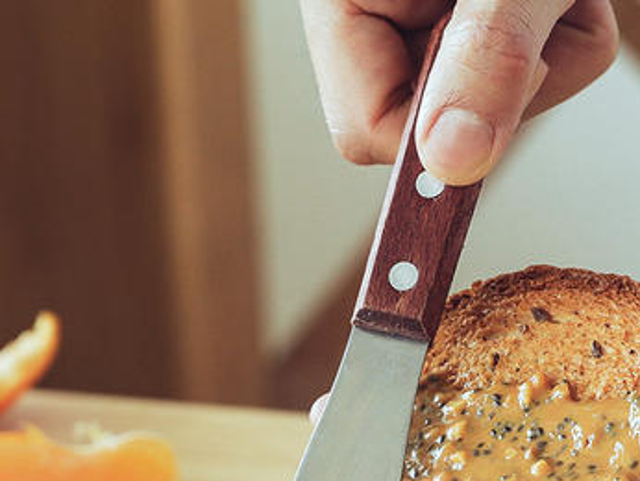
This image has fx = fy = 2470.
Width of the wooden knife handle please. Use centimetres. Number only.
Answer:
1.8
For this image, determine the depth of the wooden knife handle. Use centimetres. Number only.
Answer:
51.5
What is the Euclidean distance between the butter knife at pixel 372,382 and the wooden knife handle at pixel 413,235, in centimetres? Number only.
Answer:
3.2
